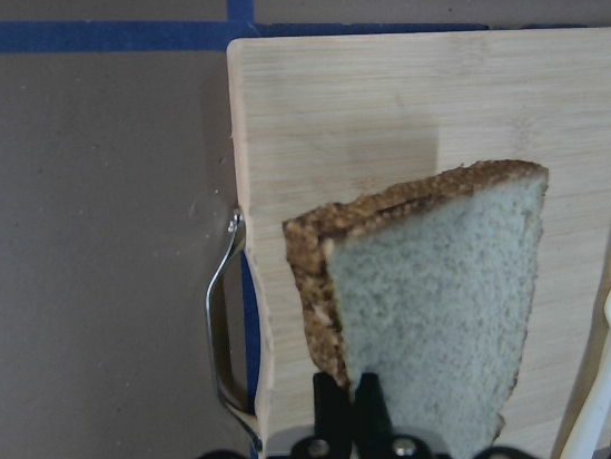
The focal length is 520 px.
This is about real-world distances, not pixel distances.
distance between pixel column 194, row 208 and pixel column 459, row 46 - 122 millimeters
lens-to-pixel column 416, row 324 distance - 152 millimeters
camera range to pixel column 194, row 208 - 203 millimeters
camera-to-pixel column 66, row 259 distance - 194 millimeters
measured depth of pixel column 601, row 104 - 228 millimeters
measured depth of pixel column 249, row 118 - 185 millimeters
proximity winner pixel column 561, row 351 vs pixel column 459, row 46 - pixel column 459, row 46
